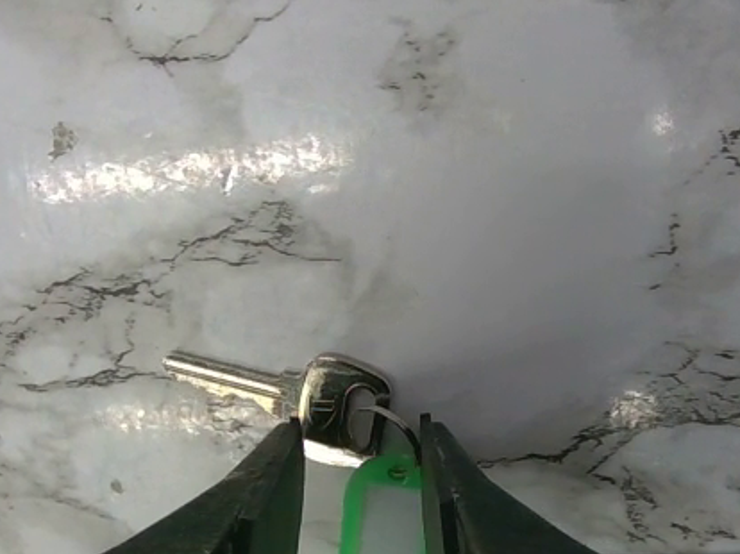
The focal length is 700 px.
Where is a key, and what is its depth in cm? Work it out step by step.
Pixel: (322, 394)
Opposite edges: (168, 372), (383, 420)
Span in pixels = sqrt((383 - 168)^2 + (420 - 372)^2) = 220 px
Real span ≈ 5.2 cm
Depth = focal length * real span / span in pixels = 700 * 5.2 / 220 = 16.5 cm
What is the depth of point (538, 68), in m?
0.124
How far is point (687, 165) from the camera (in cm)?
12.3
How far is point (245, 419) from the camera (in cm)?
16.2
